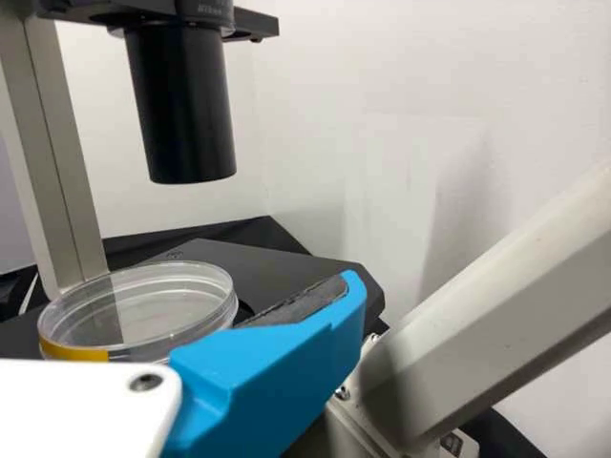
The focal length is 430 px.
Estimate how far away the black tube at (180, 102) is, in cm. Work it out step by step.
True size ≈ 7.3 cm
Edges: (171, 24), (191, 182)
Size in pixels = √((191 - 171)² + (182 - 24)²) = 159 px
Depth = focal length · true size / size in pixels = 430 · 7.3 / 159 = 19.7 cm
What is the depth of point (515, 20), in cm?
31.2
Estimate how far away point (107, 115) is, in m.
1.02
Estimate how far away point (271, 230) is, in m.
1.09
